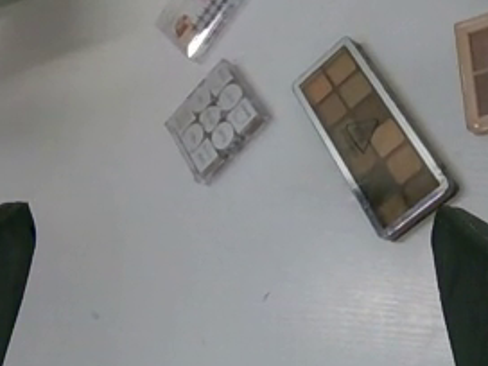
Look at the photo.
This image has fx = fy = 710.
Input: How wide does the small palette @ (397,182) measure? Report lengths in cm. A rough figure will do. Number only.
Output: 5
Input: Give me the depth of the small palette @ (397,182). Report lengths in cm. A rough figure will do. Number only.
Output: 41
